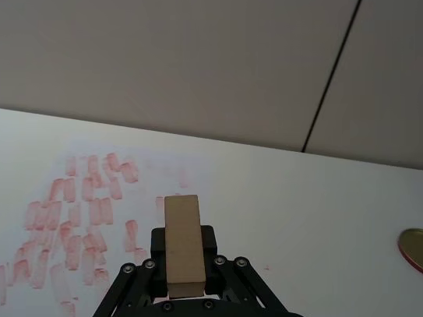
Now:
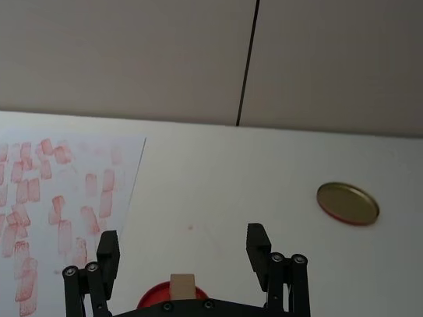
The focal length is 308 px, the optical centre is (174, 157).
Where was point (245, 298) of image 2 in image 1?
out of view
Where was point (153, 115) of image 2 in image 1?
[217, 133]
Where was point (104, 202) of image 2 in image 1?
hidden
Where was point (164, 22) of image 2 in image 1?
[246, 44]
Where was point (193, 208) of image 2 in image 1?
[268, 244]
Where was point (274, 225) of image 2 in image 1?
[352, 271]
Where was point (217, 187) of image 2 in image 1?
[290, 222]
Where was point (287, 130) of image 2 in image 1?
[357, 160]
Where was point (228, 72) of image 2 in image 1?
[304, 98]
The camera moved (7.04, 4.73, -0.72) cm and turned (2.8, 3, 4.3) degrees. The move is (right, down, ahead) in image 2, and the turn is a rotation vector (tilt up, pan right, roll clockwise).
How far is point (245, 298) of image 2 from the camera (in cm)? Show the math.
In image 1: out of view, so can't triangulate
Depth by eye ~ 26.7 cm
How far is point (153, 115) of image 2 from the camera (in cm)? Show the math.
In image 1: (217, 133)
Lens distortion: small
Corrected for the turn = (217, 133) rotated by (-2.8, -3, -4.3) degrees = (199, 146)
Disparity in x = 199 - 153 = 46 px
Pixels from centre = 199 - 174 = 25 px
Depth = (focal length * move right - pixels from centre * move ahead) / disparity = (308 * 7.04 - 25 * (-0.72)) / 46 = (2168.32 - (-18)) / 46 = 2186.32 / 46 = 47.5 cm
